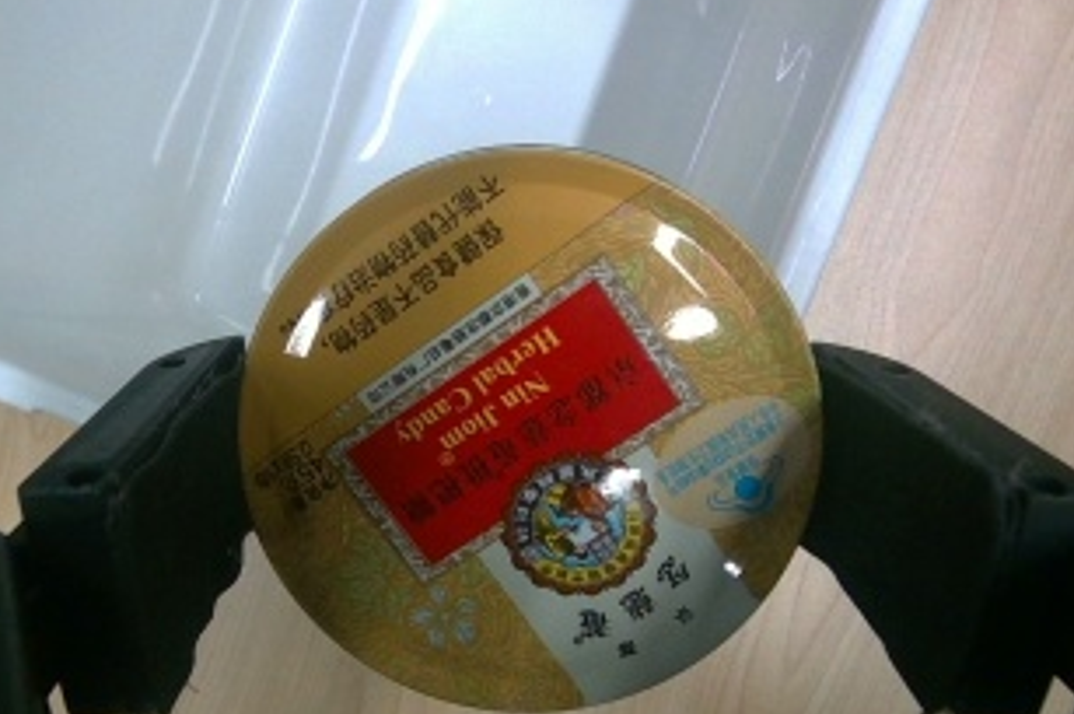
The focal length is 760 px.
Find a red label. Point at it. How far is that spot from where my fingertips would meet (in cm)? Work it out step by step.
Where the fingertips would meet: pixel (519, 377), depth ≈ 11.2 cm
Red label: pixel (550, 400), depth ≈ 8.6 cm
Forward = object depth − fingertip depth = 8.6 − 11.2 = -2.6 cm
Right of the fingertips ≈ 0.1 cm
Down from the fingertips ≈ 0.2 cm
Straight-line distance = √(forward² + right² + down²) = √((-2.6)² + 0.1² + 0.2²) = 2.6 cm
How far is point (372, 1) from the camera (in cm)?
26.5
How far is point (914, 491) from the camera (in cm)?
7.6
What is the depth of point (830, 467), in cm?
9.0
